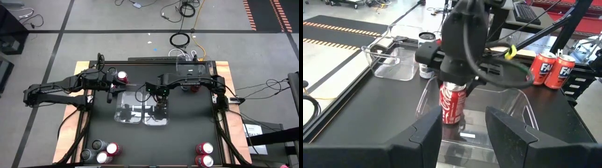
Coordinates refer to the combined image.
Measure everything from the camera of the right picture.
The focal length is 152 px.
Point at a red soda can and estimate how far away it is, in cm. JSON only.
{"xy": [452, 105], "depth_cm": 36.4}
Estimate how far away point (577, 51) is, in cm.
257.2
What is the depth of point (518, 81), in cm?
61.0
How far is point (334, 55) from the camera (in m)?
2.14
